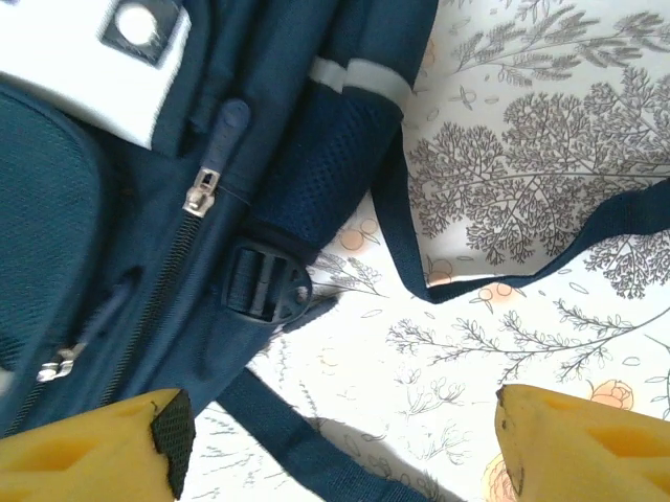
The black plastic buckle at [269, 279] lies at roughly seventeen centimetres from the camera.
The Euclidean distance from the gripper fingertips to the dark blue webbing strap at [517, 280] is twelve centimetres.
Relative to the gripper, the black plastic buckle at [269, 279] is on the left.
